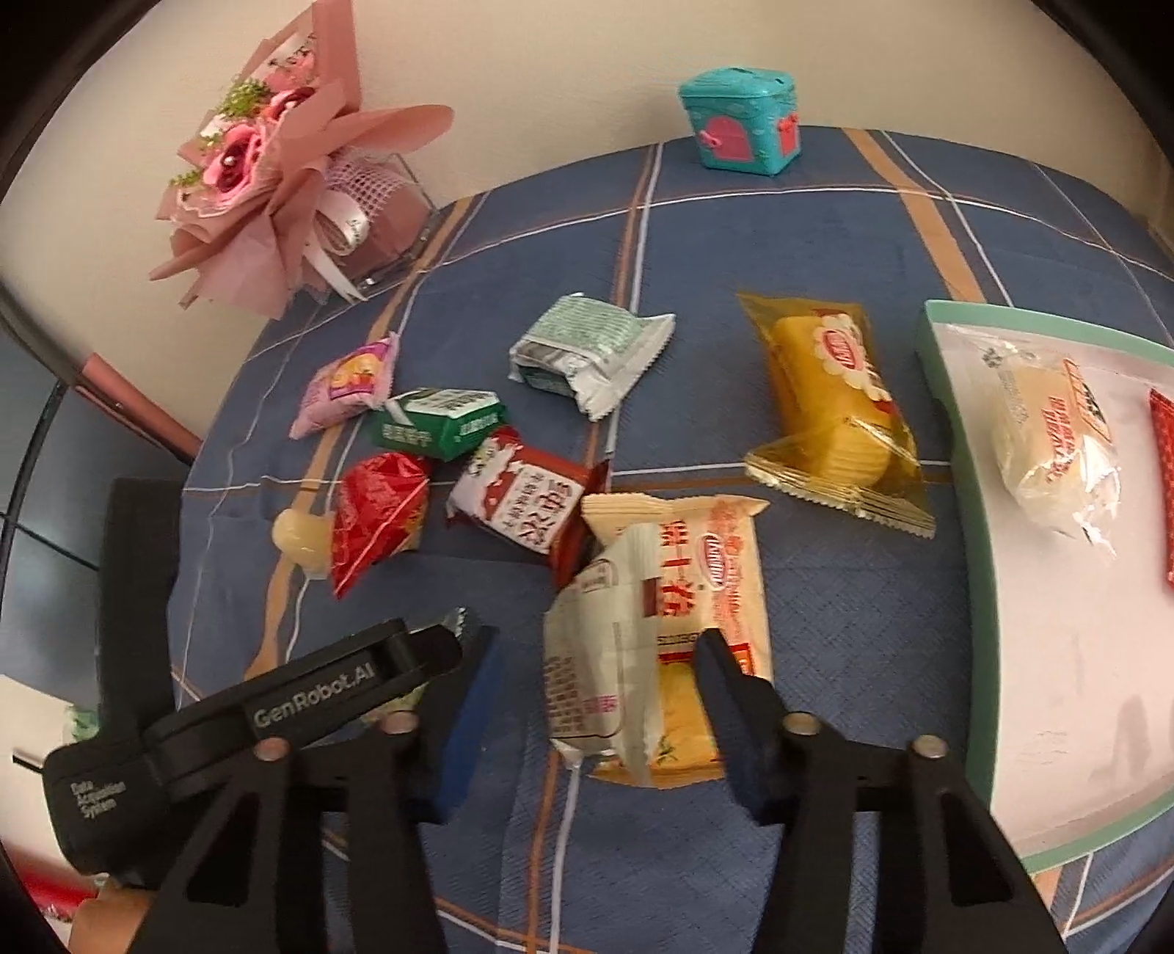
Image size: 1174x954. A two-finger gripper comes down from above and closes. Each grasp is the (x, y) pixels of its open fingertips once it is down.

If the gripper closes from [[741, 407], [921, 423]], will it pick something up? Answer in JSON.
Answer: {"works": true}

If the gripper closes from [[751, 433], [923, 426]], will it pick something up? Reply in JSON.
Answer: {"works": true}

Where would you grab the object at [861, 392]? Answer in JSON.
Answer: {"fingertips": [[750, 404], [898, 404]]}

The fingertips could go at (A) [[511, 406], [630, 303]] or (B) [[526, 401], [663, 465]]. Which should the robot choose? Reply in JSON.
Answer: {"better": "A", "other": "slips"}

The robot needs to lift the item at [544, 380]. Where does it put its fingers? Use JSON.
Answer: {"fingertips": [[558, 436], [628, 307]]}

